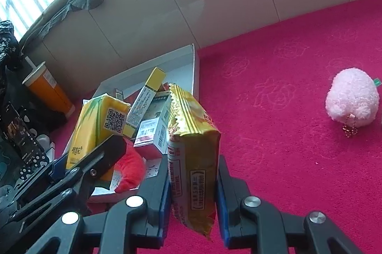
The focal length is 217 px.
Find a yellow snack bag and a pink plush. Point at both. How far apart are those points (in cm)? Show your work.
Yellow snack bag: at (194, 154), depth ≈ 8.3 cm
Pink plush: at (352, 100), depth ≈ 17.2 cm
Gap in the image plane ≈ 15.9 cm
Depth gap = 17.2 - 8.3 = 8.9 cm
Straight-line distance = √(gap in the image plane² + depth gap²) = √(15.9² + 8.9²) = 18.2 cm
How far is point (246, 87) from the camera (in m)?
0.325
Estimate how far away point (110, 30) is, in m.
0.478
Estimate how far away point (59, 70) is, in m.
0.563
